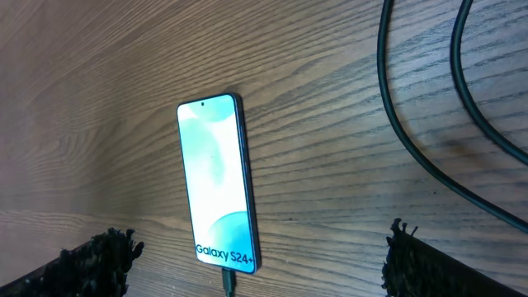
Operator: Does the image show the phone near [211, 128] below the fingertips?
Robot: No.
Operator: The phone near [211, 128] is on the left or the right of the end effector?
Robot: Left.
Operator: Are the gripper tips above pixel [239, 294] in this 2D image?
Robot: Yes.
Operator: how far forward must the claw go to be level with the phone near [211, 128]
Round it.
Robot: 6 in.
